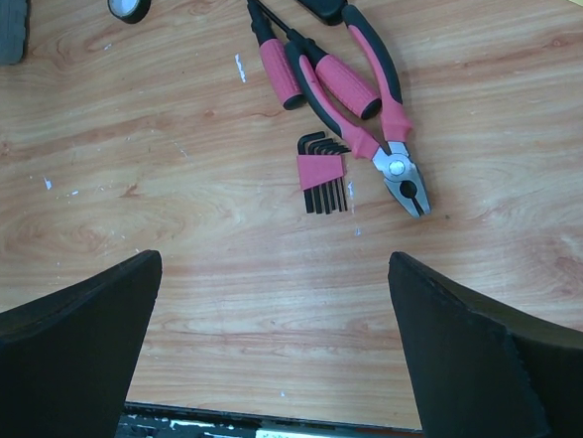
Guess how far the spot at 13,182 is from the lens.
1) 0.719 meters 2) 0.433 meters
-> 2
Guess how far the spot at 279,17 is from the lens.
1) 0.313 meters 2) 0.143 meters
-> 1
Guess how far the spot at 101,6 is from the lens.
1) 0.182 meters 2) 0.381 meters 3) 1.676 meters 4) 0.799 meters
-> 2
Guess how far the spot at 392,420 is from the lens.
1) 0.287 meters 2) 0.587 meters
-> 1
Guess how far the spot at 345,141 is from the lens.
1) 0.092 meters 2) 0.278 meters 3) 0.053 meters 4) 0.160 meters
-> 2
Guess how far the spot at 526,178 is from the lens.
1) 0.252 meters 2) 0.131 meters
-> 1
